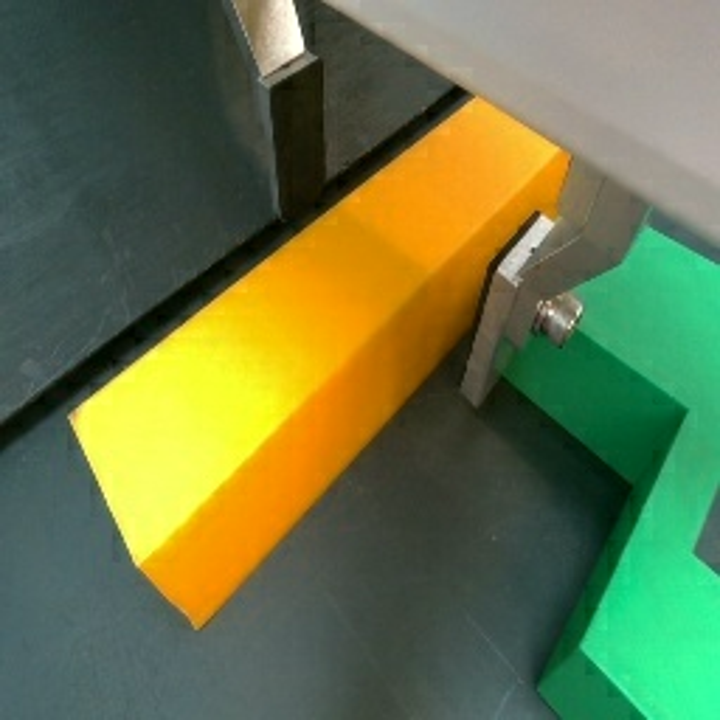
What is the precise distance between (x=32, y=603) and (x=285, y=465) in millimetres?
76

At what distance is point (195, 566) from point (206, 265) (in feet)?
0.310

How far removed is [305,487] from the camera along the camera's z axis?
0.392ft

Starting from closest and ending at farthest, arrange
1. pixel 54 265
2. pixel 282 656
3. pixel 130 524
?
pixel 130 524 → pixel 282 656 → pixel 54 265

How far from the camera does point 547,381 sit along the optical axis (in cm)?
13.1

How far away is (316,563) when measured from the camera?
0.119 m

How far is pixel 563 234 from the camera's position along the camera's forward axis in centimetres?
9.7

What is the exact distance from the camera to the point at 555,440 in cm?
13.4

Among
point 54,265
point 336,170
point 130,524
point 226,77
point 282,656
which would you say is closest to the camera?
point 130,524

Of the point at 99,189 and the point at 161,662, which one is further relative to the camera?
the point at 99,189

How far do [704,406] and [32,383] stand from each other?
189 mm

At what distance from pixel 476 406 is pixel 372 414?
34mm

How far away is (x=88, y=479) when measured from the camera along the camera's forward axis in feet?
0.441

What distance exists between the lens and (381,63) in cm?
20.4

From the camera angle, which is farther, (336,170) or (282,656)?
(336,170)

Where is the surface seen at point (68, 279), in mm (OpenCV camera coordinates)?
(-93, -21, 144)

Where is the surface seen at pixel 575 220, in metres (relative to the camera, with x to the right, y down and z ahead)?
(0.048, -0.023, 0.094)

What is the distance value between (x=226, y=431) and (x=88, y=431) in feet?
0.103

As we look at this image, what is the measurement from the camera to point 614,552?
0.098 meters

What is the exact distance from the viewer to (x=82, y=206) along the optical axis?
0.146m

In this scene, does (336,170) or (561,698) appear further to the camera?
(336,170)

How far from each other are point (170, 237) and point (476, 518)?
0.416ft

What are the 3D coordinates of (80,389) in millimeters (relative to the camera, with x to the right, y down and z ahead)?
(-94, 7, 151)
